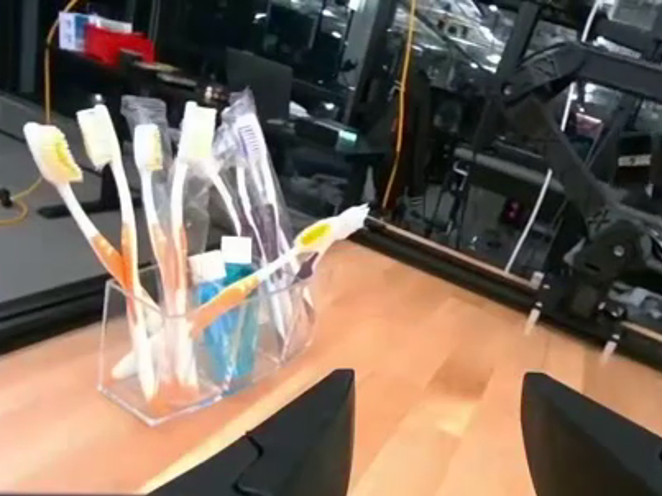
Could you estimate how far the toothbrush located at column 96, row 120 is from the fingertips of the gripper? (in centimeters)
approximately 28.0 cm

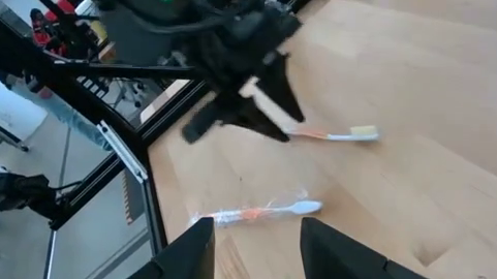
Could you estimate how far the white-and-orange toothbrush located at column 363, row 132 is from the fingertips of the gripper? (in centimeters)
approximately 32.2 cm

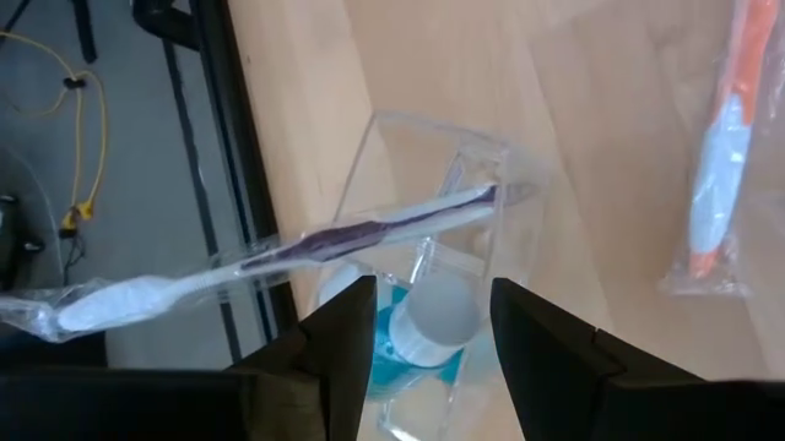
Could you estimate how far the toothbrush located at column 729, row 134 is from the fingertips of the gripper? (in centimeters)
approximately 14.0 cm

